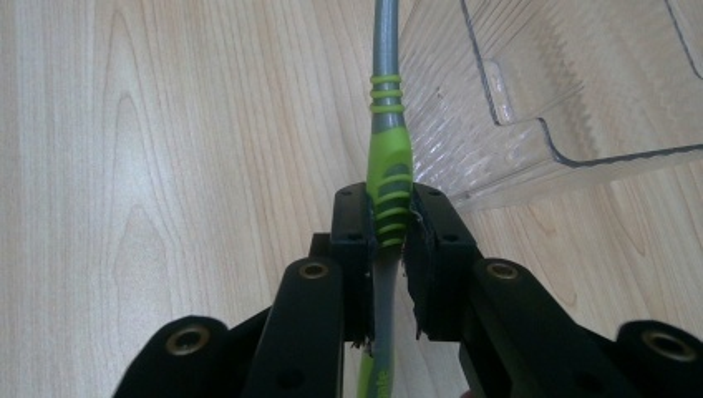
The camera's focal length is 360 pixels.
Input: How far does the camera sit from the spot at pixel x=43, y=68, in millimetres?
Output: Approximately 180 millimetres.
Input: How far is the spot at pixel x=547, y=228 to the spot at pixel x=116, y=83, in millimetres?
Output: Approximately 256 millimetres.
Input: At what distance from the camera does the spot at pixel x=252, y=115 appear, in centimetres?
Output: Approximately 19.7 centimetres.
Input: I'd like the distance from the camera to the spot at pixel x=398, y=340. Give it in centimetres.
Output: Approximately 18.5 centimetres.
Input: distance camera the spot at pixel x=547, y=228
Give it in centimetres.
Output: Approximately 21.9 centimetres.
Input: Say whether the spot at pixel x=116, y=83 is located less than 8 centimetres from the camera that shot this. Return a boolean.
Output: False
